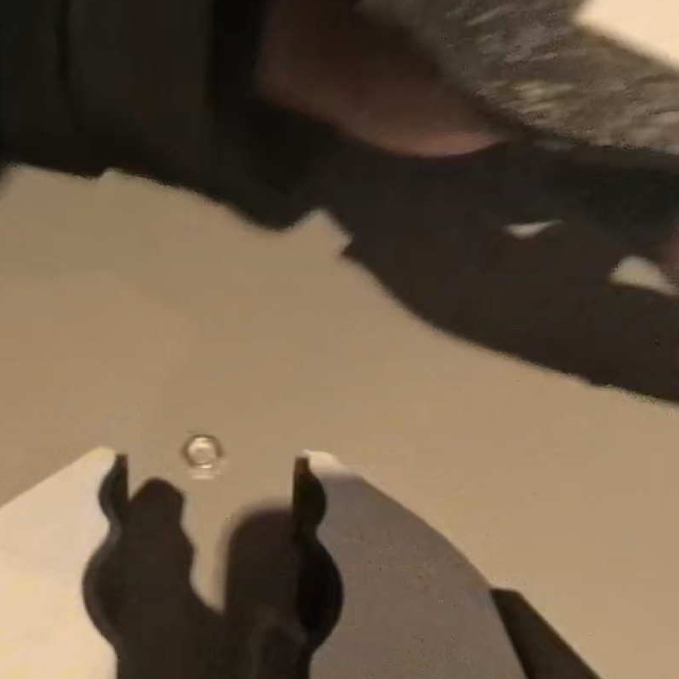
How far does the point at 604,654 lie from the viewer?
0.509 ft

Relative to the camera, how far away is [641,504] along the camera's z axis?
0.18 metres

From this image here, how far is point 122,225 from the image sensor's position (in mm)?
227

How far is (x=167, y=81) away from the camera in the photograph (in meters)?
0.20

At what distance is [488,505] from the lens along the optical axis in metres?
0.17

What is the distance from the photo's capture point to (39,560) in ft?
0.27

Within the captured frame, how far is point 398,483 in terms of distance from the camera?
7.00 inches

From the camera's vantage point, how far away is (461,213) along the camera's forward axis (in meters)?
0.23
